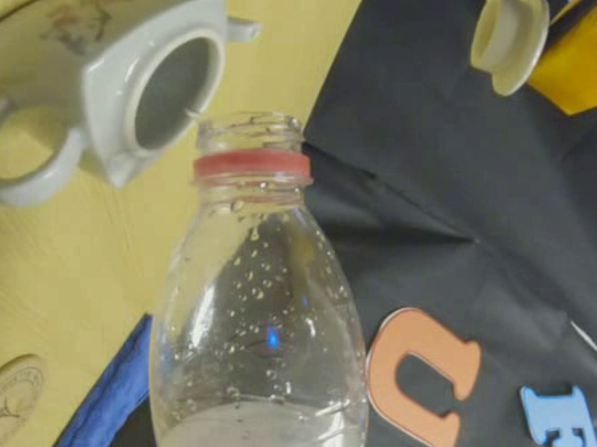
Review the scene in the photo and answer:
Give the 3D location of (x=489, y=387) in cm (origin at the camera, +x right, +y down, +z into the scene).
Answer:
(37.3, 32.5, 72.7)

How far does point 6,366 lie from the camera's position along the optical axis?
0.230 m

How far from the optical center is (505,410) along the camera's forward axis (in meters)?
0.706

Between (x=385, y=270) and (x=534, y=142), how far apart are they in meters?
0.470

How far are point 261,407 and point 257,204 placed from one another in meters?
0.057

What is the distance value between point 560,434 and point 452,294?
40.9 cm

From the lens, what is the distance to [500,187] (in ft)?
2.846

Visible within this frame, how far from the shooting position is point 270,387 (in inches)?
3.70

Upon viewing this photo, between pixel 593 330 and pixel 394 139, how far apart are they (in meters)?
0.658

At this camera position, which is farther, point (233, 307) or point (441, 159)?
point (441, 159)

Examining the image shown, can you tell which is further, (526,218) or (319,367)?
(526,218)

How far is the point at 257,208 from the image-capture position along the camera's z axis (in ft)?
0.365

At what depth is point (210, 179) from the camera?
0.371 ft

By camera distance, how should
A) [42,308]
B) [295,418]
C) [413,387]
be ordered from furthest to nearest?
[413,387]
[42,308]
[295,418]

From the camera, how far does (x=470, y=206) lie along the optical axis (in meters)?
0.874

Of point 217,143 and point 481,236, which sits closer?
point 217,143

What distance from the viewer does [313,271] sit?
10.7cm

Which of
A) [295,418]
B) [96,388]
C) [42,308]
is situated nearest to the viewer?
[295,418]

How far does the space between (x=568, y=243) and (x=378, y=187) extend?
45.4 cm

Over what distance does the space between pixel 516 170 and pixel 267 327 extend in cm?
91.0

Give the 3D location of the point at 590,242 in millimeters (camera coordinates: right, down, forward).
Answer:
(663, -9, 855)

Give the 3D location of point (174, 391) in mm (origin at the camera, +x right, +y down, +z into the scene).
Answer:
(-31, 45, 97)

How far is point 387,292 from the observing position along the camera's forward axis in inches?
30.74
